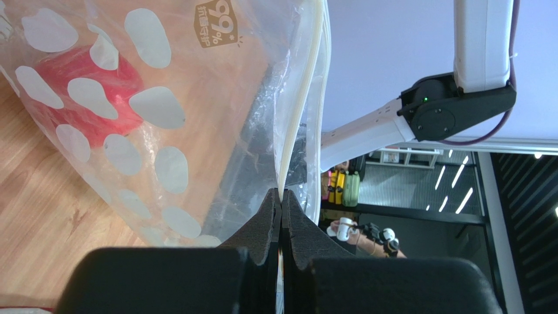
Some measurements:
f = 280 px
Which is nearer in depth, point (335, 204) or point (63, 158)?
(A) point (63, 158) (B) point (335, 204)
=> A
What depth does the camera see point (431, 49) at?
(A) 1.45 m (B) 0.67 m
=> B
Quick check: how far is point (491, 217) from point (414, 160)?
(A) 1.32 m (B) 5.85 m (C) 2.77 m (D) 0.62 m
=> A
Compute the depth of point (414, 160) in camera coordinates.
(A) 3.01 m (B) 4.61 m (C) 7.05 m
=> B
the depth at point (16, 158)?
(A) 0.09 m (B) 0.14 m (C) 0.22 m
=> C
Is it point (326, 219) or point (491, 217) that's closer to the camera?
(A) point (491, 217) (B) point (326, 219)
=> A
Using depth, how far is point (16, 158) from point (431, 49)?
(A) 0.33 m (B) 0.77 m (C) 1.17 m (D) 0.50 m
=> B
